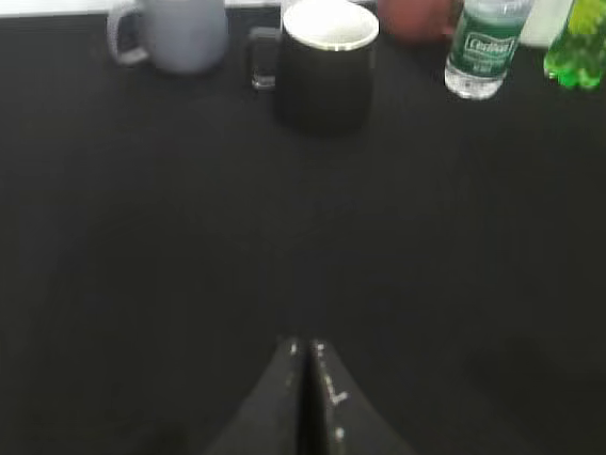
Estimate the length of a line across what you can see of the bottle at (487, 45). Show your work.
Real size ≈ 5.8 cm
Edges: (455, 34), (514, 54)
Size in pixels = √((514 − 455)² + (54 − 34)²) = 62 px
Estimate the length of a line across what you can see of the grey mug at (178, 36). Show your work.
Real size ≈ 11.3 cm
Edges: (108, 36), (227, 36)
Size in pixels = 227 − 108 = 119 px
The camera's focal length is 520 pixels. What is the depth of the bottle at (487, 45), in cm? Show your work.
Depth = focal length × real size ÷ size in pixels = 520 × 5.8 ÷ 62 = 48.6 cm
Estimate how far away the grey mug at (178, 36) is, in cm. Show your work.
Depth = focal length × real size ÷ size in pixels = 520 × 11.3 ÷ 119 = 49.4 cm
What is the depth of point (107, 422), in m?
0.282
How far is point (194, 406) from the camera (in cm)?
29.1
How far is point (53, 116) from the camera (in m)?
0.466
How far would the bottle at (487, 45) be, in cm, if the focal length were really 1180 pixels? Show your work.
Depth = focal length × real size ÷ size in pixels = 1180 × 5.8 ÷ 62 = 110.4 cm
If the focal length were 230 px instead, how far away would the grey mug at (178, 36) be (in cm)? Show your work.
Depth = focal length × real size ÷ size in pixels = 230 × 11.3 ÷ 119 = 21.8 cm
